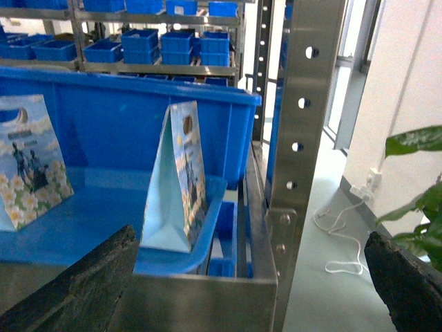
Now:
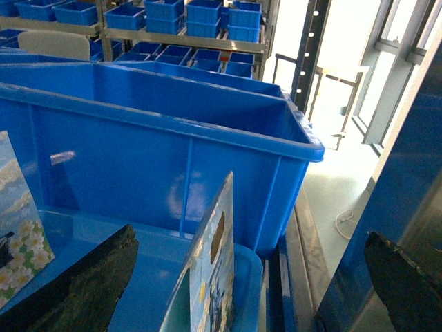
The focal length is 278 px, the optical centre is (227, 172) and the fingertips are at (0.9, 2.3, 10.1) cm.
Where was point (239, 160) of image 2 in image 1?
[204, 110]
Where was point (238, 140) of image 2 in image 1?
[202, 94]
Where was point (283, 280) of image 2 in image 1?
[244, 196]
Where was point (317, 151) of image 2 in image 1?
[256, 97]
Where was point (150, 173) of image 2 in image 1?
[140, 129]
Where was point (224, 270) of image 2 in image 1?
[196, 163]
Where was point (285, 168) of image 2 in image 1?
[236, 114]
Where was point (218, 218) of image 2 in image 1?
[186, 114]
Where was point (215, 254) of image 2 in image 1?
[187, 132]
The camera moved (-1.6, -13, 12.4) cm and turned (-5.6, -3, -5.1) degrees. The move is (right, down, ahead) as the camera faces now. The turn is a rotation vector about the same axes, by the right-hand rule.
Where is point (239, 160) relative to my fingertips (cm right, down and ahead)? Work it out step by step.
In image 1: (204, 110)
Lens distortion: small
Without the rotation = (204, 110) rotated by (5.6, 3, 5.1) degrees = (225, 80)
Shift in y = 80 - 160 = -80 px
Pixels from centre = 80 - 172 = -92 px
Depth = (focal length * move down - pixels from centre * move ahead) / shift = (278 * (-13) - (-92) * 12.4) / (-80) = (-3614 - (-1140.8)) / (-80) = -2473.2 / (-80) = 30.9 cm
Right of the camera = (x - centre x) * depth / focal length = (239 - 227) * 30.9 / 278 = 1.3 cm
Down from the camera = (y - centre y) * depth / focal length = (160 - 172) * 30.9 / 278 = -1.3 cm
From the fingertips = (right, down, depth) - fingertips = (1.3, -1.3, 30.9) - (0.9, 2.3, 10.1) = (0.4, -3.6, 20.8) cm
Between the fingers? no
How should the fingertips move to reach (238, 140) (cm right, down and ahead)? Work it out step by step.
In image 1: (202, 94)
Lens distortion: small
Without the rotation = (202, 94) rotated by (5.6, 3, 5.1) degrees = (224, 63)
Shift in y = 63 - 140 = -77 px
Pixels from centre = 63 - 172 = -109 px
Depth = (focal length * move down - pixels from centre * move ahead) / shift = (278 * (-13) - (-109) * 12.4) / (-77) = (-3614 - (-1351.6)) / (-77) = -2262.4 / (-77) = 29.4 cm
Right of the camera = (x - centre x) * depth / focal length = (238 - 227) * 29.4 / 278 = 1.2 cm
Down from the camera = (y - centre y) * depth / focal length = (140 - 172) * 29.4 / 278 = -3.4 cm
From the fingertips = (right, down, depth) - fingertips = (1.2, -3.4, 29.4) - (0.9, 2.3, 10.1) = (0.3, -5.7, 19.3) cm
Between the fingers? no
